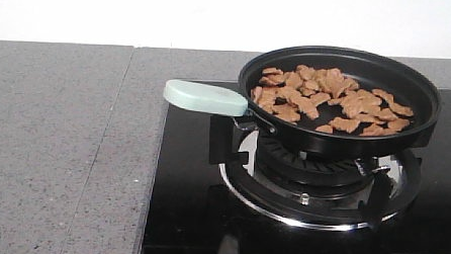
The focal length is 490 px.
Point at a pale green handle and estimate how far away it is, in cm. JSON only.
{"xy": [192, 96], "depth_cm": 32.2}
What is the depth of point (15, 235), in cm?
39.1
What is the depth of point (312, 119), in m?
0.409
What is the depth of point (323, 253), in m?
0.379
